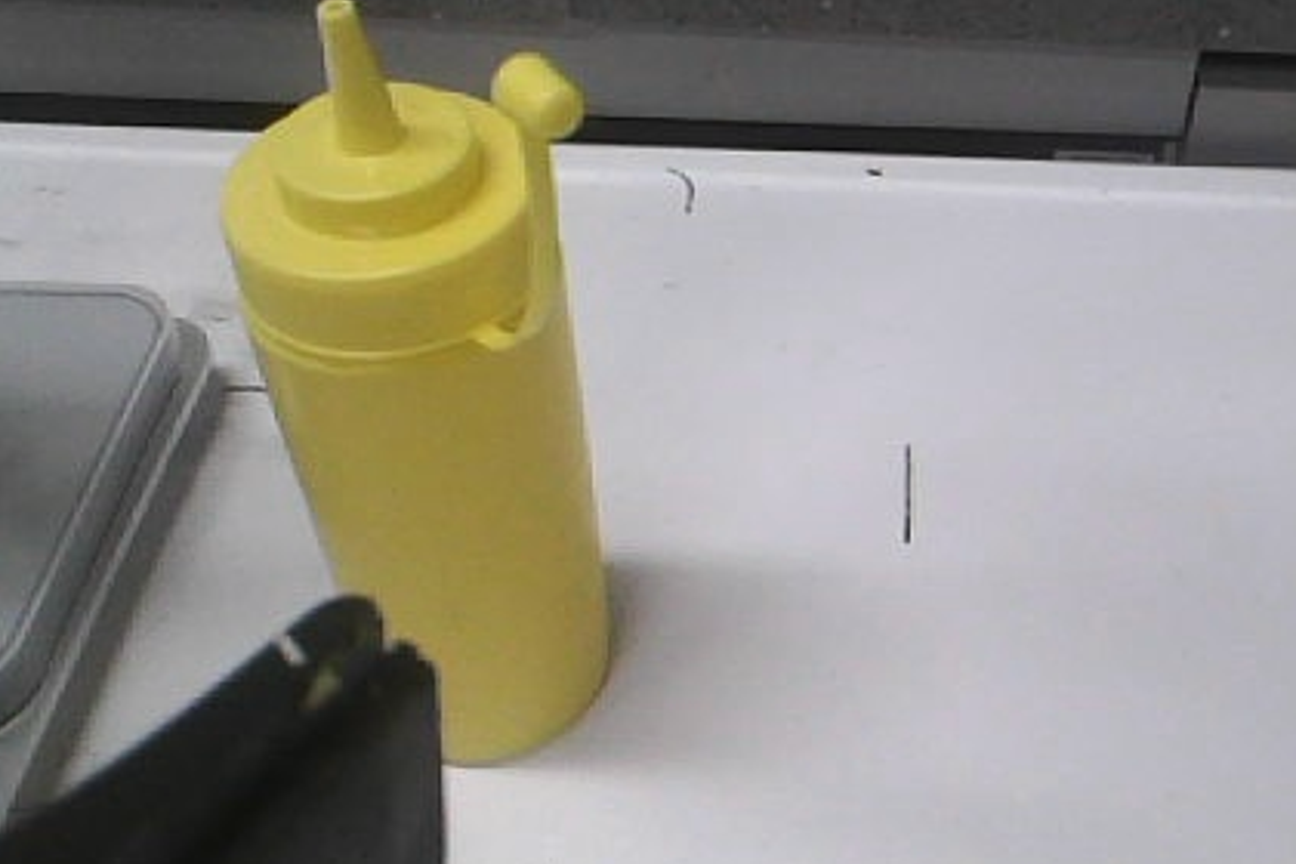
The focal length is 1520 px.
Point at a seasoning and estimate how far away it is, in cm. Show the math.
Pixel: (427, 424)
Edges: (269, 388), (574, 372)
Size in the image = √((574 - 269)² + (388 - 372)²) = 305 px
True size ≈ 5.8 cm
Depth = focal length · true size / size in the image = 1520 · 5.8 / 305 = 28.9 cm
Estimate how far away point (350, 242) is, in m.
0.28
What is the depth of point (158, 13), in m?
0.54
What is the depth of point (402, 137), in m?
0.28
